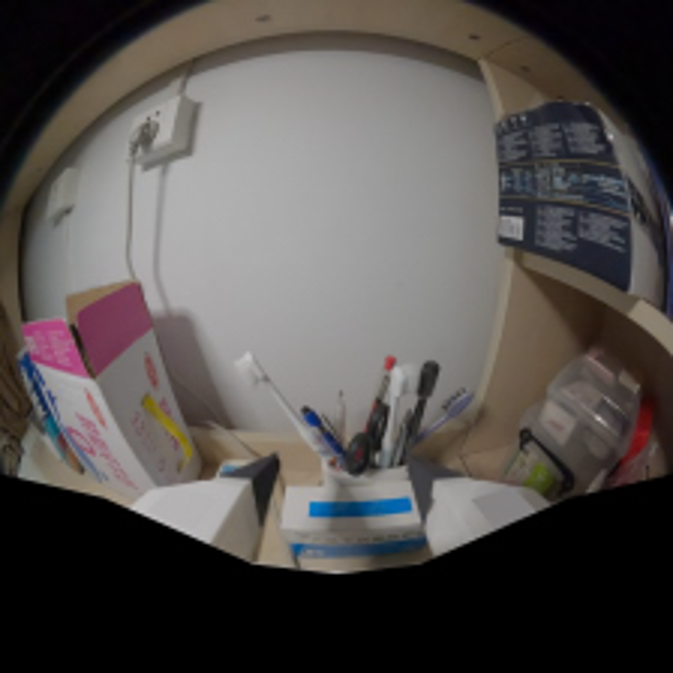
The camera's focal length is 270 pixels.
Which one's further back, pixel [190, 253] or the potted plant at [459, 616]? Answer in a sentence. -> I can't tell, because I don't see any potted plant.
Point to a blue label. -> [362, 509]
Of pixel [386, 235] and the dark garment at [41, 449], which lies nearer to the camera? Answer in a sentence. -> I don't see a dark garment.
